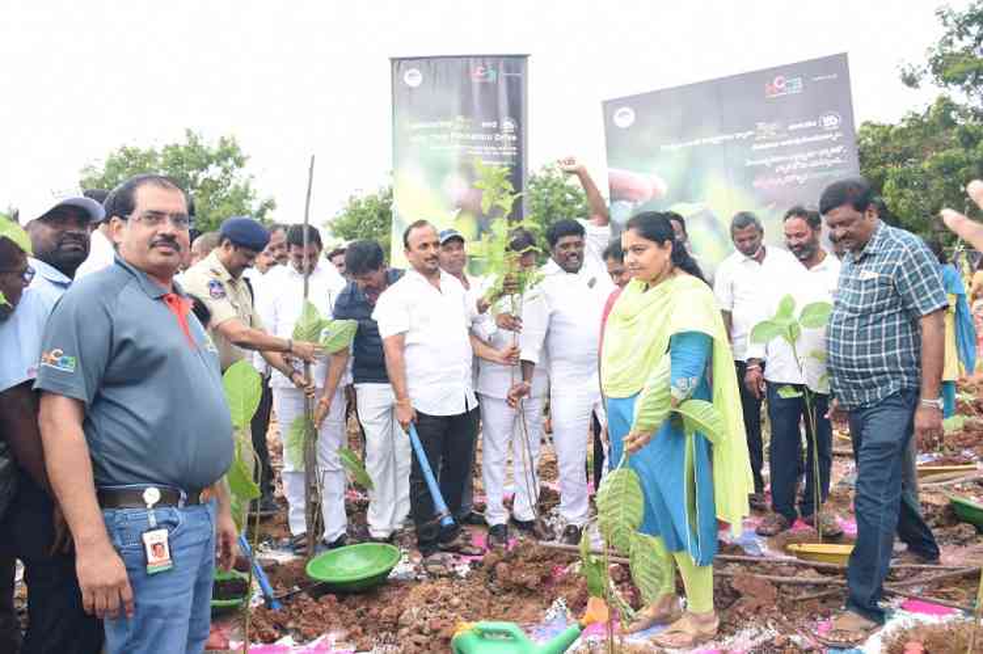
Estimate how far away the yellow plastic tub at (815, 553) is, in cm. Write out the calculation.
Edge pixels: (786, 550), (851, 552)
Actual size ~ 33.4 cm
Size in pixels = sqrt((851 - 786)**2 + (552 - 550)**2) = 65 px
Focal length ~ 720 px
Distance = focal length * actual size / size in pixels = 720 * 33.4 / 65 = 370.0 cm
